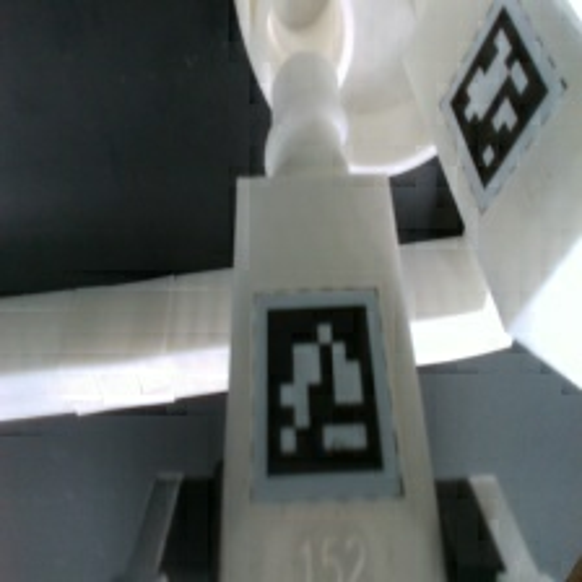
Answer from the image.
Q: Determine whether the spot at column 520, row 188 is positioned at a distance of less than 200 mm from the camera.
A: yes
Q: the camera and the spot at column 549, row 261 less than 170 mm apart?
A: yes
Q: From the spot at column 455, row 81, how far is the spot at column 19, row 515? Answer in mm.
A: 344 mm
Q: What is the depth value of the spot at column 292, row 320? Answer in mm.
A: 77 mm
